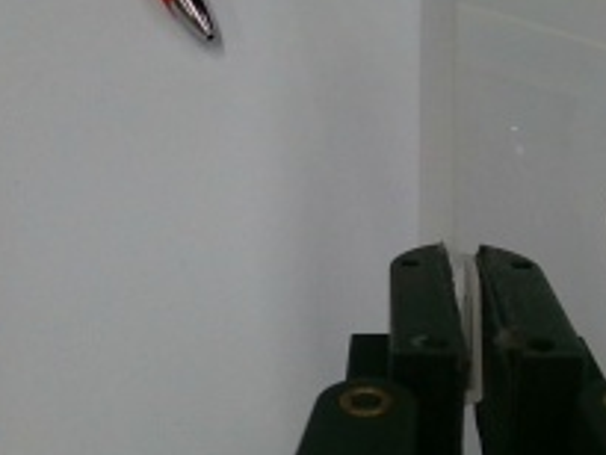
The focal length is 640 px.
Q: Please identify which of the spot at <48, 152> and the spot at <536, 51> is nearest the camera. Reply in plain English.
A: the spot at <536, 51>
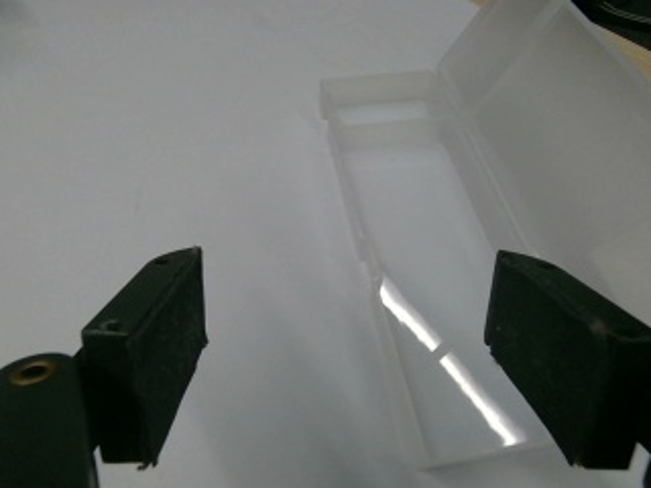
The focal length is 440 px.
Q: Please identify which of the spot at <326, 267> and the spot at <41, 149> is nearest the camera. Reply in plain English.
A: the spot at <326, 267>
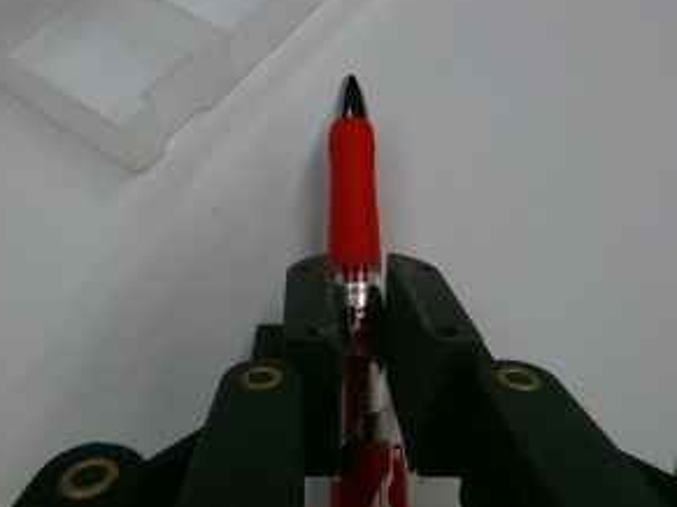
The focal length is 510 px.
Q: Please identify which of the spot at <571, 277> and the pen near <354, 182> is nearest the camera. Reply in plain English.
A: the pen near <354, 182>
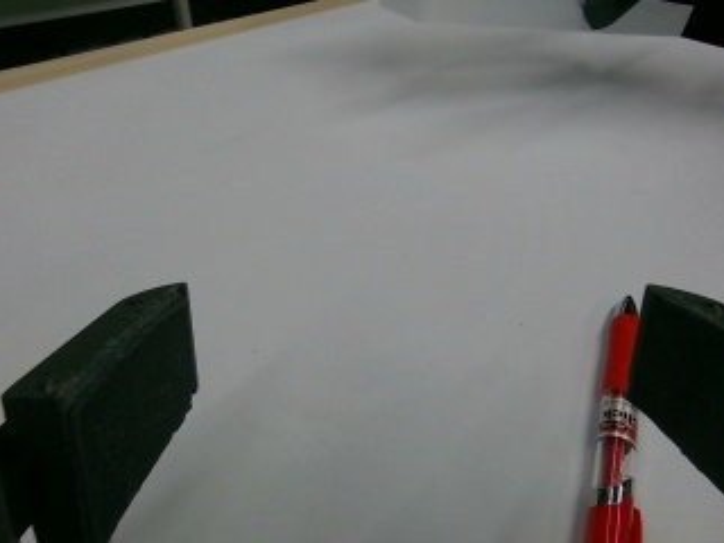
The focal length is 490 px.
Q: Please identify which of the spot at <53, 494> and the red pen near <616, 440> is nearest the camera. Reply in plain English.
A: the spot at <53, 494>
